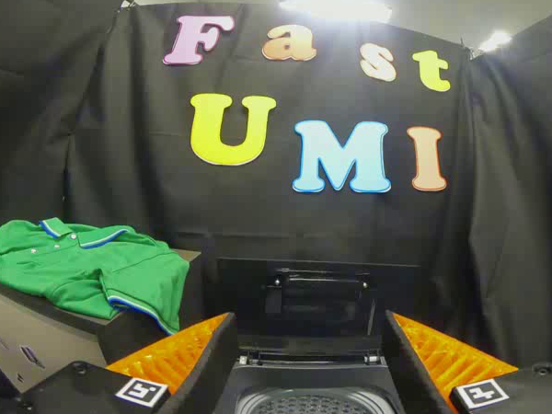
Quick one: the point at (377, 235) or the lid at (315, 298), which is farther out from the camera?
point at (377, 235)
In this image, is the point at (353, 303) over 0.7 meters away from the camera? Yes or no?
No
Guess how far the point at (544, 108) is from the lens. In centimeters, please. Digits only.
74.3
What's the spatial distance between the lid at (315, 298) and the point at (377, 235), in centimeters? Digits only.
65.1
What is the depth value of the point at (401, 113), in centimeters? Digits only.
109.2
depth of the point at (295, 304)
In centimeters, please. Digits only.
49.8
